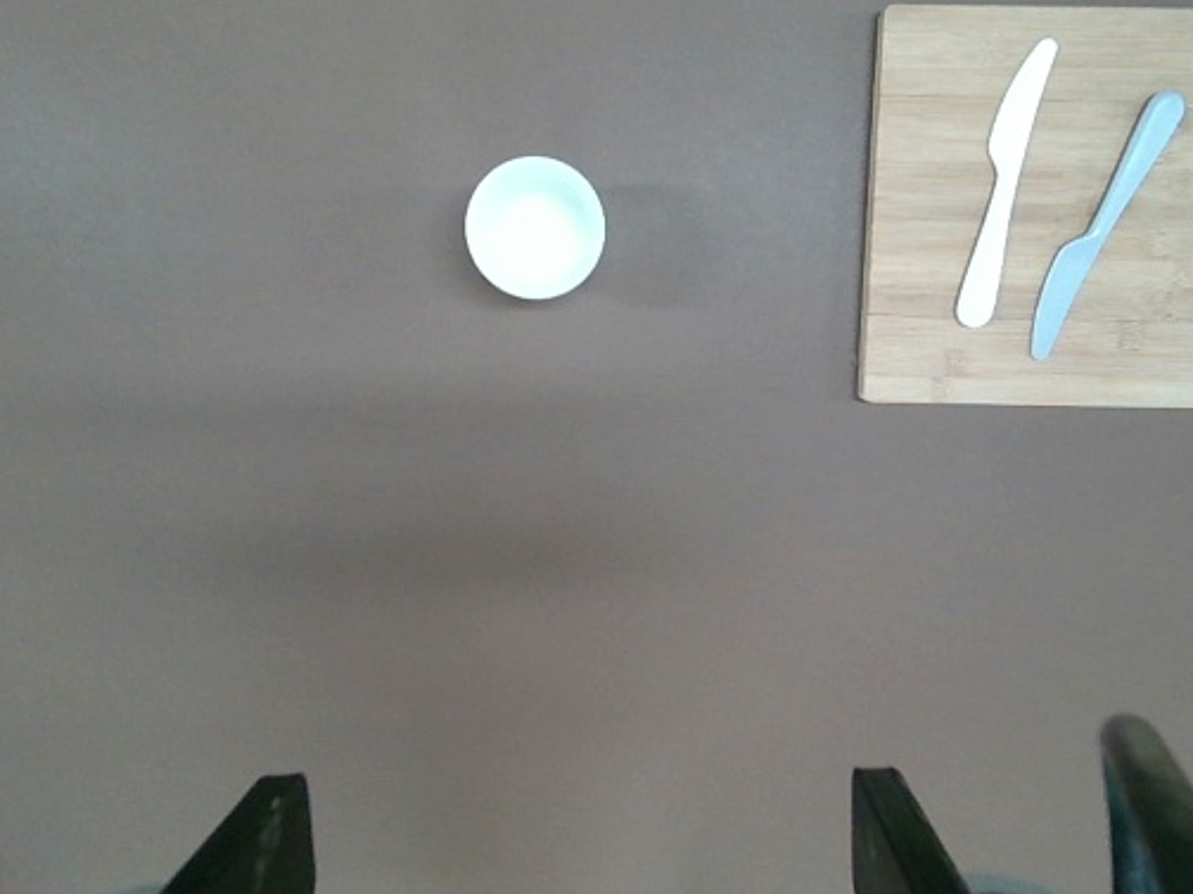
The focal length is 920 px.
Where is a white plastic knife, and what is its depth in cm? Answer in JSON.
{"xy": [1011, 126], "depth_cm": 54.8}
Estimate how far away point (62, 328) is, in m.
0.592
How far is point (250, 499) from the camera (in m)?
0.611
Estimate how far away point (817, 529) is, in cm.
61.1
